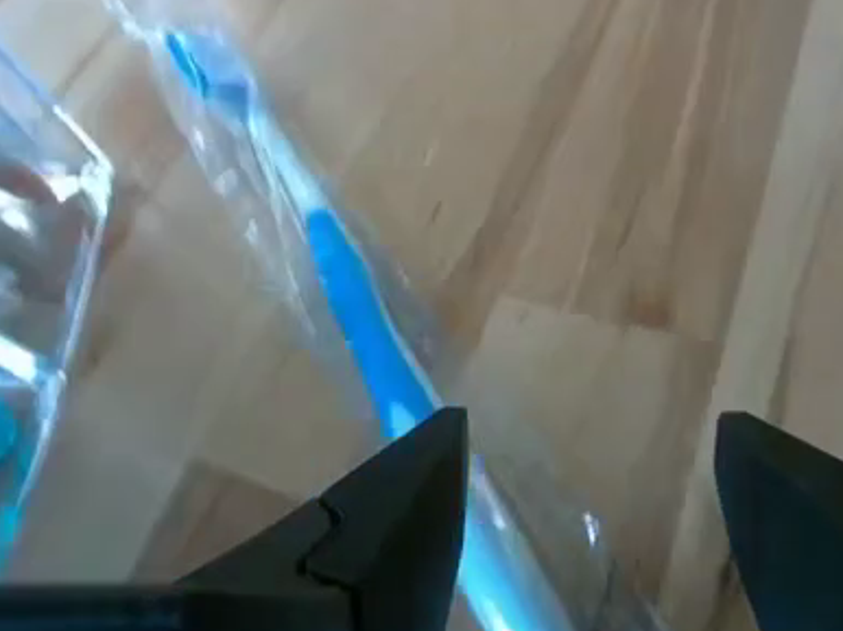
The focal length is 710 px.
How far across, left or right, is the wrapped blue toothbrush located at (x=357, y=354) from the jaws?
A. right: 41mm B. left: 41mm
B
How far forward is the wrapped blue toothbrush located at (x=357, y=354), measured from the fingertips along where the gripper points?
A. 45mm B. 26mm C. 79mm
B
